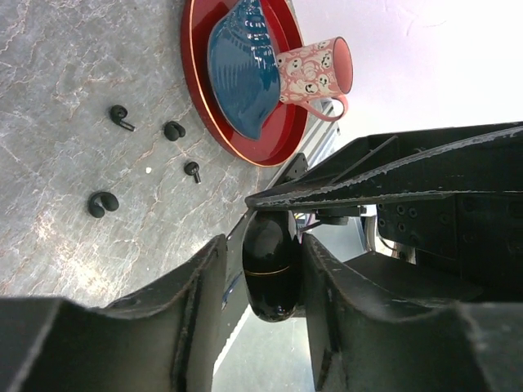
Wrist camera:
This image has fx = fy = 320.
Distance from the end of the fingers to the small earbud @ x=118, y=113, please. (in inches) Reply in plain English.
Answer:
Approximately 9.6 inches.
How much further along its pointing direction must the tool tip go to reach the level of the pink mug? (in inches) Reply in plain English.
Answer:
Approx. 14.9 inches.
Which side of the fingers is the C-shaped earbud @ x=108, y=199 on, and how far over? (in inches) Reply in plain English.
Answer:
Should be 5.9 inches left.
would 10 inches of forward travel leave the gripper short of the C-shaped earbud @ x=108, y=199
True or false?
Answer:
false
